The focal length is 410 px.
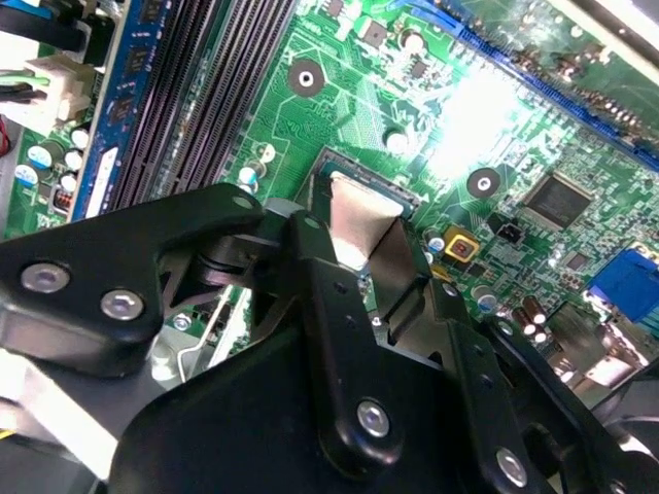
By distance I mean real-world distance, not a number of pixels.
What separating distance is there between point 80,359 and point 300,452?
0.04 m

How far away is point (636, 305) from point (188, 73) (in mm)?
181

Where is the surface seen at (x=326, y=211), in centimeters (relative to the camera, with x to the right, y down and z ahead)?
(-0.1, -1.0, 12.7)

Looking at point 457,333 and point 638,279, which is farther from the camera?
point 638,279

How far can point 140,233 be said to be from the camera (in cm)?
8.2

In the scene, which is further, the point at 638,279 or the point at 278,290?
the point at 638,279

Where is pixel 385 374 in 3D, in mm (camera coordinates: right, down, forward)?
(10, 23, 74)

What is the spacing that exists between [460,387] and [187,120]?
0.398 ft

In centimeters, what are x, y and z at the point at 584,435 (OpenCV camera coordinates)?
(6.0, 4.5, 9.4)

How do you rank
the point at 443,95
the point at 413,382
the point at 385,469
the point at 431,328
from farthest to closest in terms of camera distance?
the point at 443,95 → the point at 431,328 → the point at 413,382 → the point at 385,469

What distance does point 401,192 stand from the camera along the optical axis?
0.506 feet

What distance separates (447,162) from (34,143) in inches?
5.88

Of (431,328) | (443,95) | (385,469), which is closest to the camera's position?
(385,469)

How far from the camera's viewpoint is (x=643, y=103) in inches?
3.33

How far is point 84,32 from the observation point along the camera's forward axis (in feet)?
0.36

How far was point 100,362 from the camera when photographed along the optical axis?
2.46 inches

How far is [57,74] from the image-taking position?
11.7 centimetres

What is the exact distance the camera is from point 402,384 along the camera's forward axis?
83 millimetres

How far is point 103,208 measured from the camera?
14.8 cm

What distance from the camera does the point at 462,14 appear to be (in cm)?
10.7

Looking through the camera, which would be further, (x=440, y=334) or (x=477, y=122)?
(x=477, y=122)

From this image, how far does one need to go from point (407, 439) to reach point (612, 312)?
153 mm
